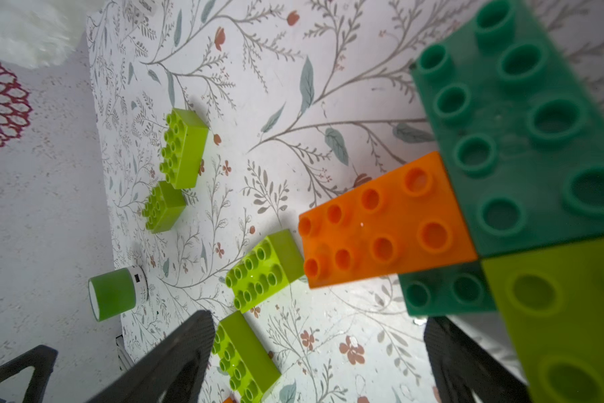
[INFO] the lime green brick at column 567, row 291 horizontal side vs hand: Right
[INFO] the orange brick at column 392, row 227 lateral position vs fingertips: Right: 0.023 metres
[INFO] Image-frame vertical shift to point the fingers at the lime green brick at column 567, row 291: Up
[INFO] wrist cam up-down from the gripper axis to the orange brick at column 392, row 227: Up: 0.047 metres
